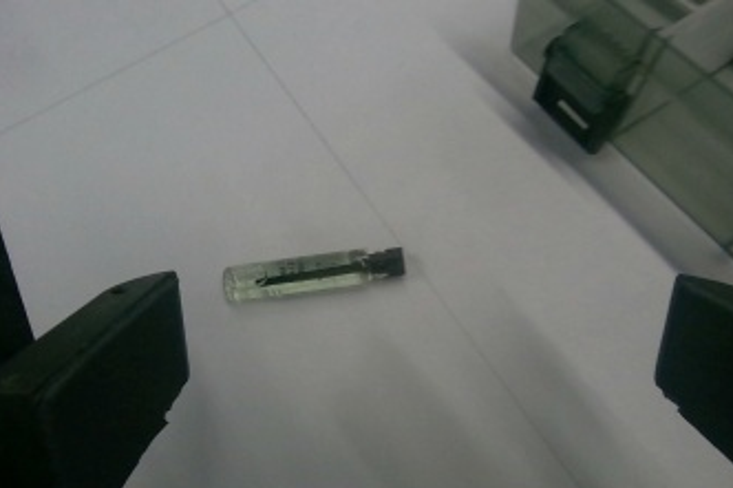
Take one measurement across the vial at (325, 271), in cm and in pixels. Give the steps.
Actual size ≈ 5.2 cm
Edge pixels: (223, 286), (403, 261)
Apparent size = √((403 - 223)² + (286 - 261)²) = 182 px
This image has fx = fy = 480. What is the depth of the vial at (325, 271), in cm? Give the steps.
Depth = focal length · actual size / apparent size = 480 · 5.2 / 182 = 13.7 cm
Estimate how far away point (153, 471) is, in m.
0.13
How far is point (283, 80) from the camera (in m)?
0.17
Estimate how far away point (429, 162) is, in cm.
15.5
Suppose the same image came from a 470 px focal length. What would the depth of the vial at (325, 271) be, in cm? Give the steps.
Depth = focal length · actual size / apparent size = 470 · 5.2 / 182 = 13.4 cm
